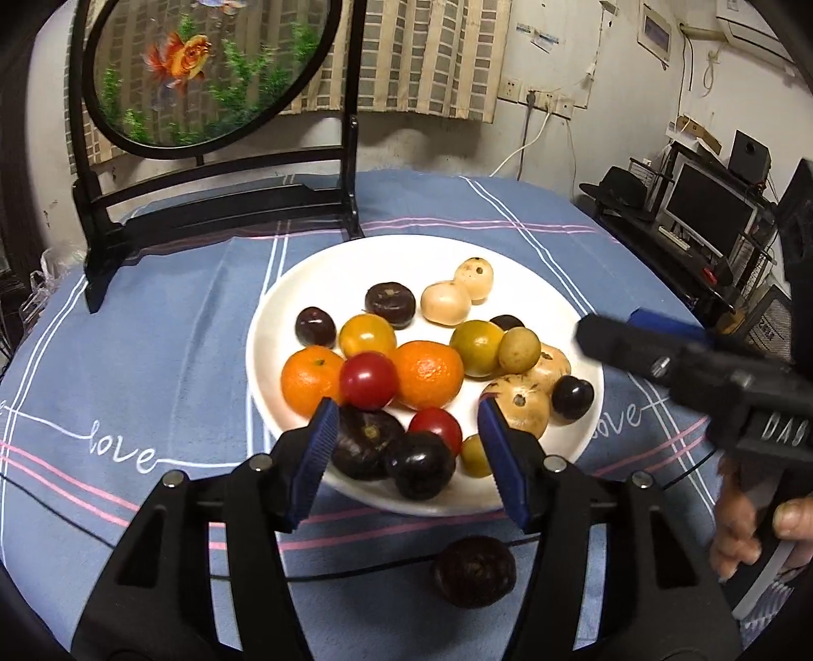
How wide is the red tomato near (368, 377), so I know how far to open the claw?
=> 3.0 centimetres
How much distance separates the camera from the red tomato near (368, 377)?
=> 15.3 centimetres
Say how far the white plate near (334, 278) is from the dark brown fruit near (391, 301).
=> 6.1 centimetres
